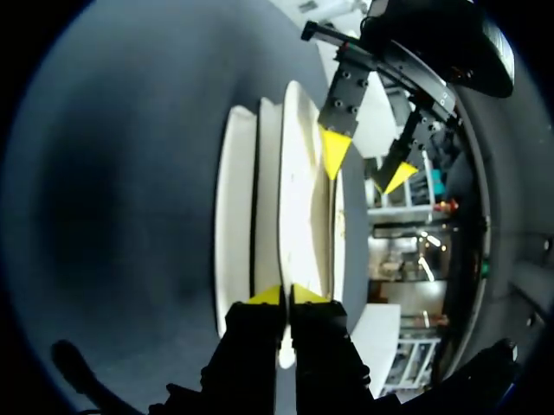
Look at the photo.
In the depth comparison of pixel (142,182) and pixel (192,162), the closer one is pixel (142,182).
The distance from the camera to pixel (152,175) is 8.6cm.
From where the picture was taken, pixel (348,79) is about 9.1cm away.
Looking at pixel (227,208) and pixel (434,178), the camera sits closer to pixel (227,208).
Measured point to point, pixel (192,162) and pixel (348,79) are 11.7cm apart.
The vector from pixel (152,175) to pixel (434,178) has a length of 271.9cm.
The distance from the camera to pixel (186,97) comes out to 10.0cm.
As the crow flies, pixel (142,182) to pixel (227,208) is 6.4cm.
